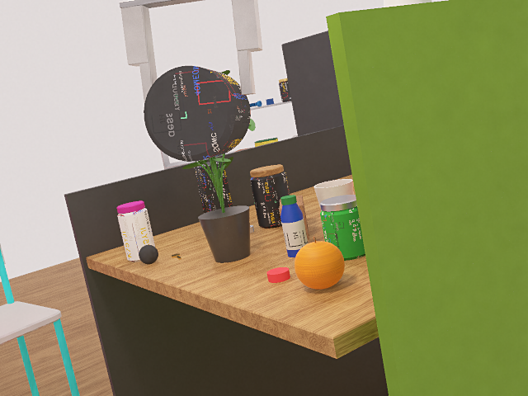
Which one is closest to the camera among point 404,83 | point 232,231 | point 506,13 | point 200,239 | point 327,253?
point 404,83

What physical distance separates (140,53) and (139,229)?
831 mm

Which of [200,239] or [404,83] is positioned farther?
[200,239]

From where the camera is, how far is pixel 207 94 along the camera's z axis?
56.1 cm

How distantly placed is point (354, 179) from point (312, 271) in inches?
12.35

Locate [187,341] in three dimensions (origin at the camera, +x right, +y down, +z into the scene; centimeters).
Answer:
(-21.4, 40.1, 173.8)

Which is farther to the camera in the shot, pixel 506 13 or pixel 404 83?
pixel 506 13

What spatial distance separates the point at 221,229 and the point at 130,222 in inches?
10.43

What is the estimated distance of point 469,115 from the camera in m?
0.748

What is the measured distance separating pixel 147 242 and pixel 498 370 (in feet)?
2.750

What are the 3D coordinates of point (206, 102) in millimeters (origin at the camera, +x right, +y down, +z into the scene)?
(-52, -86, 562)

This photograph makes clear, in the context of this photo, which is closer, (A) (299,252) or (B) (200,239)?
(A) (299,252)

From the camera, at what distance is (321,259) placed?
95.0cm

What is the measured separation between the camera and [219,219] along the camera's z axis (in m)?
1.222

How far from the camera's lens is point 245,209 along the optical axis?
4.146 ft

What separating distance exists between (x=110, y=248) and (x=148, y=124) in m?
1.086

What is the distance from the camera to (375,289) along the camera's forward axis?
0.685m

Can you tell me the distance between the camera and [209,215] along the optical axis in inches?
49.90

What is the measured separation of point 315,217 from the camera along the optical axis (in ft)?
4.985

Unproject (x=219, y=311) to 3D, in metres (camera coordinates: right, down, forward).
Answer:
(-0.075, 0.189, 1.033)

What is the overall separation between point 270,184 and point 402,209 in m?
0.793

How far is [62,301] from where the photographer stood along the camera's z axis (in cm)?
423.5

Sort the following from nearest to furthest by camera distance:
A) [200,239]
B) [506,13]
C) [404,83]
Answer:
1. [404,83]
2. [506,13]
3. [200,239]
